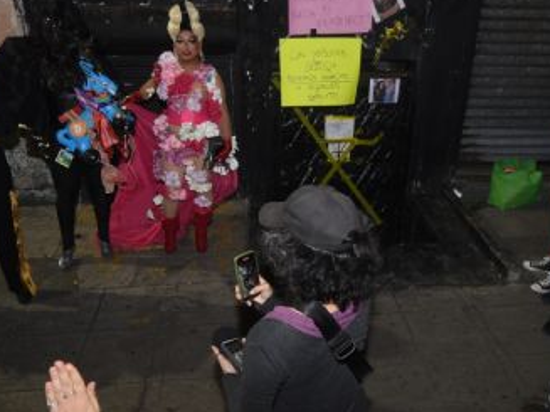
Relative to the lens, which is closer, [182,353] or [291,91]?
[182,353]

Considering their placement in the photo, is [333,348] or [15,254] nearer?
[333,348]

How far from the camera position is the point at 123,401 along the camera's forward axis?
413cm

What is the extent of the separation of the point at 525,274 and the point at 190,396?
3253mm

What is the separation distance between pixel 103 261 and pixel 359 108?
113 inches

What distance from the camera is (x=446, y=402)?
4032 millimetres

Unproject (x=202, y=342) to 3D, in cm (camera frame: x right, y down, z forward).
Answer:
(-56, 108, 470)

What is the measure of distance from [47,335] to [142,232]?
1563 mm

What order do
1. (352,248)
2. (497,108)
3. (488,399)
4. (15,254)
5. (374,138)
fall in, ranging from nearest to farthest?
(352,248), (488,399), (15,254), (374,138), (497,108)

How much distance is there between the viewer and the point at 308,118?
19.1ft

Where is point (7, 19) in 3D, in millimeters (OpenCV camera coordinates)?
(-2560, -1769, 6112)

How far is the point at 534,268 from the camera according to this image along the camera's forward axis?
18.0 feet

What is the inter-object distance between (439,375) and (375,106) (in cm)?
270

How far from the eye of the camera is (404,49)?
6.31 meters

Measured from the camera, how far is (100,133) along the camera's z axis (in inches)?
212

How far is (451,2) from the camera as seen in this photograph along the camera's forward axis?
6221 mm

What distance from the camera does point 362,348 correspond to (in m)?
2.53

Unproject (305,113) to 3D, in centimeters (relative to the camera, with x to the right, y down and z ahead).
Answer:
(30, -86, 582)

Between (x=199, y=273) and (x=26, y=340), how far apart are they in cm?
160

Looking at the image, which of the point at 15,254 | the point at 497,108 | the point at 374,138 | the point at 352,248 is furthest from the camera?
the point at 497,108

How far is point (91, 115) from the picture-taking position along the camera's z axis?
5.35m

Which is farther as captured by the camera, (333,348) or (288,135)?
(288,135)

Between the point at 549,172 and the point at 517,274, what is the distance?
107 inches
